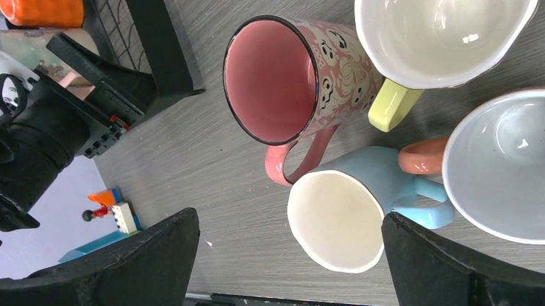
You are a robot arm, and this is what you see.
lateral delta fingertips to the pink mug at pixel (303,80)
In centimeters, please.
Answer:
1.0 cm right to line up with the pink mug at pixel (303,80).
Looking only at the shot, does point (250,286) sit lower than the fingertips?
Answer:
Yes.
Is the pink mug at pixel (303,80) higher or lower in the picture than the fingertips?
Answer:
In the picture, the pink mug at pixel (303,80) appears higher than the fingertips.
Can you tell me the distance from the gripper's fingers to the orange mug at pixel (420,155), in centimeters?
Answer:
11.0 cm in a straight line.
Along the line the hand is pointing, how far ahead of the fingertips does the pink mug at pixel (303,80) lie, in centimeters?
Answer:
18.4 cm or so.
